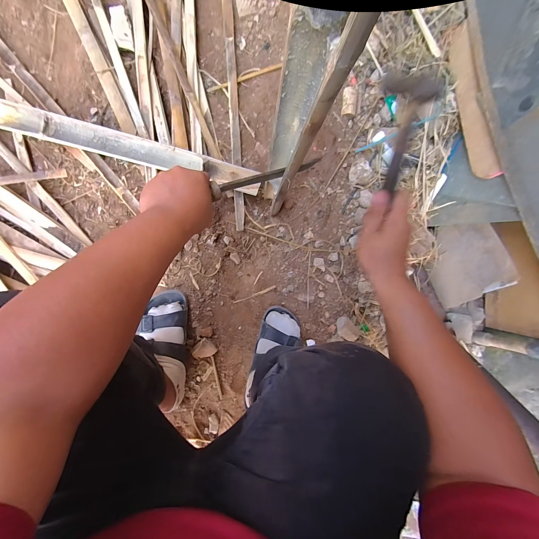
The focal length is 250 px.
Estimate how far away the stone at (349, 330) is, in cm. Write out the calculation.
Edge pixels: (336, 319), (357, 339)
Physical size ~ 7.5 cm
Size in pixels = sqrt((357 - 336)**2 + (339 - 319)**2) = 29 px
Distance from the camera = focal length * physical size / size in pixels = 250 * 7.5 / 29 = 64.7 cm
